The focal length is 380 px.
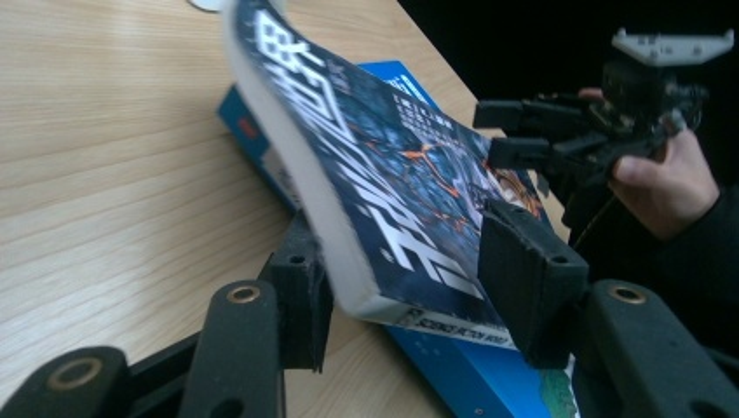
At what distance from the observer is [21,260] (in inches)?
4.92

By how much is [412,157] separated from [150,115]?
0.134 meters

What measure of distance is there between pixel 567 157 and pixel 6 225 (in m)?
0.297

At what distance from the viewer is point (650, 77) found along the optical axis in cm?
26.4

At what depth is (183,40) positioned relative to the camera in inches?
8.91

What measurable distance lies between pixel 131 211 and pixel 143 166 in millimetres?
25

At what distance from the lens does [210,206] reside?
18.0 cm

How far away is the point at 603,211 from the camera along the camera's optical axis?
0.347 m

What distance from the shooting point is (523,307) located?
0.260 feet

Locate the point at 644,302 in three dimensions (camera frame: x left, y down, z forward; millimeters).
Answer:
(-47, 16, 64)

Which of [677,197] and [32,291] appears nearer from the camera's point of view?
[32,291]

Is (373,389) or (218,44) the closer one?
(373,389)

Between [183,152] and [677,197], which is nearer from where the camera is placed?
[183,152]

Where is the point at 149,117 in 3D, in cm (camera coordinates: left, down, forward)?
(10.8, -4.5, 18.3)

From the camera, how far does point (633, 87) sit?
0.894ft

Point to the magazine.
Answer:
(393,175)

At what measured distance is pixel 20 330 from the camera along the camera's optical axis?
0.116m

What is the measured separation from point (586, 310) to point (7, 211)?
0.176 m
